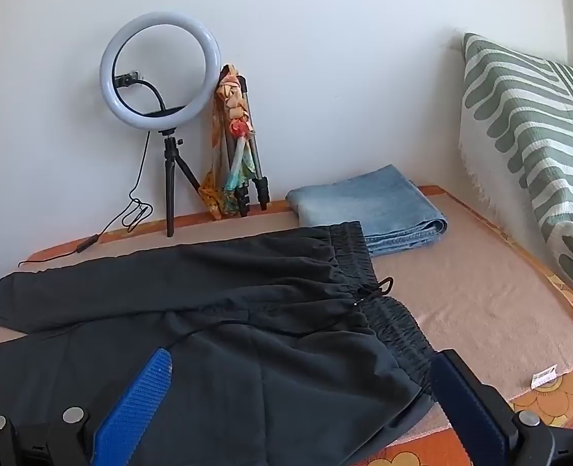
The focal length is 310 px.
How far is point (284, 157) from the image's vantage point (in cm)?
71.7

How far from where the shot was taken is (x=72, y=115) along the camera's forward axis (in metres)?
0.607

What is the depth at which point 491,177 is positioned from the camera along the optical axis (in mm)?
577

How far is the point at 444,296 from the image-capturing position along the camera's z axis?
38.7cm

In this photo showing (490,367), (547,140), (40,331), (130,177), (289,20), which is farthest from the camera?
(130,177)

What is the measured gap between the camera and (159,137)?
671mm

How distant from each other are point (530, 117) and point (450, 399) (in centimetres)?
66.1

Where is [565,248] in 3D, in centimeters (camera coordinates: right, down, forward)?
(49.9, 1.3, 39.3)

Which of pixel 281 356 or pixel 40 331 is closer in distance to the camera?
pixel 281 356

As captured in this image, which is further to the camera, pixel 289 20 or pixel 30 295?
pixel 289 20

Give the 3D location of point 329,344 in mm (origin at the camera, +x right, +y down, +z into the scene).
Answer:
(46, 122, 323)

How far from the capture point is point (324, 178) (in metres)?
0.750

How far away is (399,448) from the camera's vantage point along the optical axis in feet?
0.695

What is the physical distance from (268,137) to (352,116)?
0.669 feet

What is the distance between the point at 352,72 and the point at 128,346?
0.694 metres

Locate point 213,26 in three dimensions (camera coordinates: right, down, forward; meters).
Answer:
(-0.162, -0.460, 0.568)

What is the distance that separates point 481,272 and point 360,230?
0.210 meters

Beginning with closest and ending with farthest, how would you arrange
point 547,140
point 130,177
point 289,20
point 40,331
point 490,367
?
point 490,367
point 40,331
point 547,140
point 289,20
point 130,177

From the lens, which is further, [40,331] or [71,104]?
[71,104]

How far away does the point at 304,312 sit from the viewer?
372 millimetres

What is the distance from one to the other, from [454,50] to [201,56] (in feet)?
2.044

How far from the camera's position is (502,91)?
1.689 feet

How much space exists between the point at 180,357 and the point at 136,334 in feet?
0.281
